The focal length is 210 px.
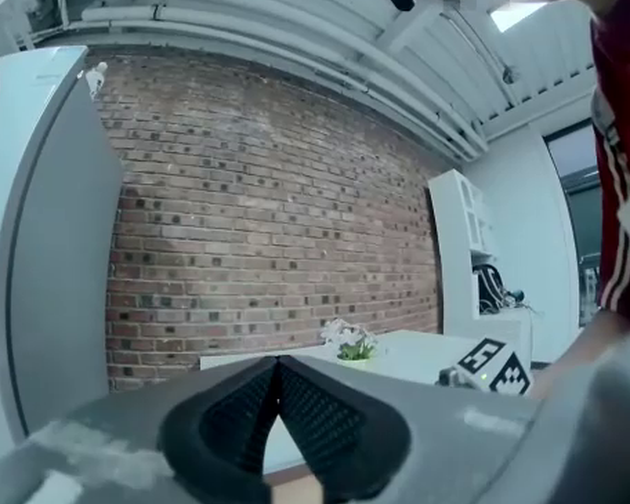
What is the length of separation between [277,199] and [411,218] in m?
1.061

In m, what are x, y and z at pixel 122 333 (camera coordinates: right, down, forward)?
(-0.700, 0.322, 0.544)

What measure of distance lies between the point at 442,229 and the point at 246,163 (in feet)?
4.919

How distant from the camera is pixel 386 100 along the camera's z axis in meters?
1.464

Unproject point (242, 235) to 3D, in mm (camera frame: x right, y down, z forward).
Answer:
(-312, -72, 861)

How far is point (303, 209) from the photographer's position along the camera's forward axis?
104.7cm

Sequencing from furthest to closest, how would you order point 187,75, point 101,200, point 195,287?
point 187,75 > point 195,287 > point 101,200

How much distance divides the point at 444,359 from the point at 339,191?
960mm

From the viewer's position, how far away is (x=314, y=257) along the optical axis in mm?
1040

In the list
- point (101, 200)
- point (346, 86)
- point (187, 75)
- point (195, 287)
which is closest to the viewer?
point (101, 200)

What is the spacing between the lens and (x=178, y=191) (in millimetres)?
734

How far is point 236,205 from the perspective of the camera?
0.865m

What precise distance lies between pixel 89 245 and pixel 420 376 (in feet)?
3.485

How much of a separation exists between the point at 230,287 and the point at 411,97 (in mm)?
1942

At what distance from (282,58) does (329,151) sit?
77.5 centimetres

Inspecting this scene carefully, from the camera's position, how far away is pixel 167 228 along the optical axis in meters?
0.694

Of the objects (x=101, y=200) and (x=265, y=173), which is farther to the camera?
(x=265, y=173)

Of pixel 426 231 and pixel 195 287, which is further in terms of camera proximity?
pixel 426 231

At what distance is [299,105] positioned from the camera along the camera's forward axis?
3.813 ft

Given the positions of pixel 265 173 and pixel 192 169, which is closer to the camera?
pixel 192 169

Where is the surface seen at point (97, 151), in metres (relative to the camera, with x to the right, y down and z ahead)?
(-0.577, -0.282, 0.338)

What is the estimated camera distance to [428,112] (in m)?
1.599

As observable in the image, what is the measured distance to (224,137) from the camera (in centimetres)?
87.5
